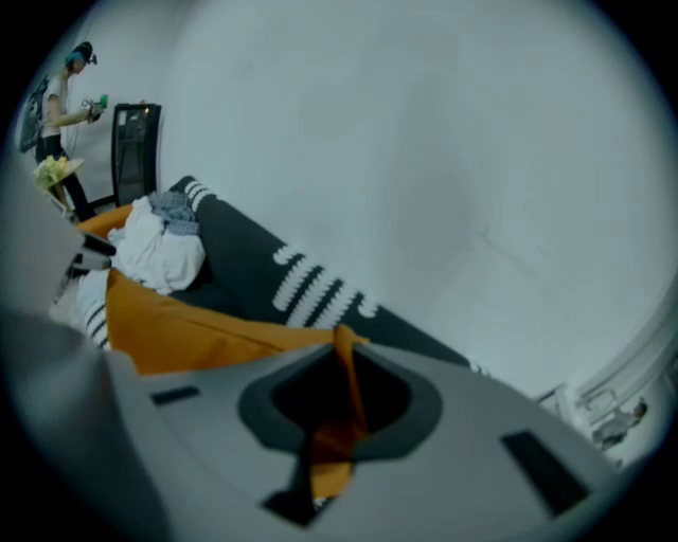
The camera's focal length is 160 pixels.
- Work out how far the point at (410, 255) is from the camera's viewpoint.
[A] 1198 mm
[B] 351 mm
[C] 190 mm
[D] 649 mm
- [B] 351 mm
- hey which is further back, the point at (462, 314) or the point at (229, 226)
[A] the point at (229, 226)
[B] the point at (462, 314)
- [A] the point at (229, 226)
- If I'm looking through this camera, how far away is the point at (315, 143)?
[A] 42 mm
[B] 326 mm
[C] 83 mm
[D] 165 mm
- [B] 326 mm
